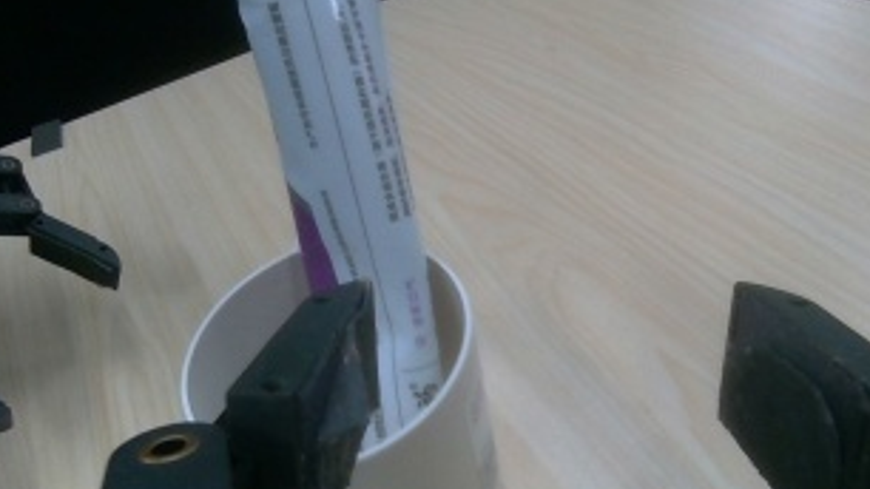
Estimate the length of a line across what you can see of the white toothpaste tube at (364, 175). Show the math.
Physical size ≈ 3.1 cm
Edge pixels: (290, 195), (405, 165)
Size in the image = √((405 − 290)² + (195 − 165)²) = 119 px
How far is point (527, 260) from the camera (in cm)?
30.7
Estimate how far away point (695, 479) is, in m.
0.22
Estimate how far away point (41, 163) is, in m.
0.43
